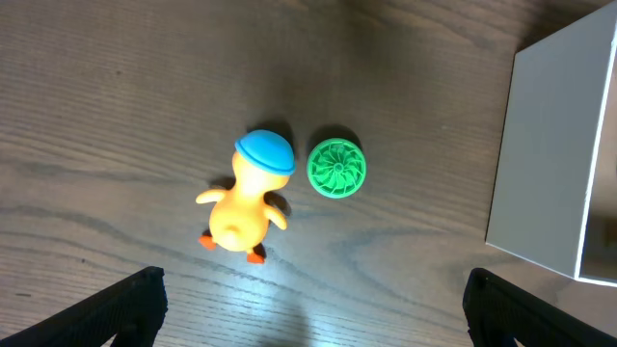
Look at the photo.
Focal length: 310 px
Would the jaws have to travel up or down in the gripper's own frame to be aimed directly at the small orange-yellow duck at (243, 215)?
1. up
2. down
2.
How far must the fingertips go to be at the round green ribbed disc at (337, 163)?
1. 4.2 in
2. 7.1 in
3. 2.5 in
2.
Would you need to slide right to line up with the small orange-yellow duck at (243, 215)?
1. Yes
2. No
2.
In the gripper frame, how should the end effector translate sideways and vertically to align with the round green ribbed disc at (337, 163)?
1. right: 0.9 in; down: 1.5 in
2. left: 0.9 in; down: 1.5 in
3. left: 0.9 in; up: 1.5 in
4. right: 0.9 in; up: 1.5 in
1.
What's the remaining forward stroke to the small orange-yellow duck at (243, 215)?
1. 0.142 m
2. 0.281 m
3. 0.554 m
1.
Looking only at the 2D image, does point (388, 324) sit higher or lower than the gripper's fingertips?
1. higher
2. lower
2.
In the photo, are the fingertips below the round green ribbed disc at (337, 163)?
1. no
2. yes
2.
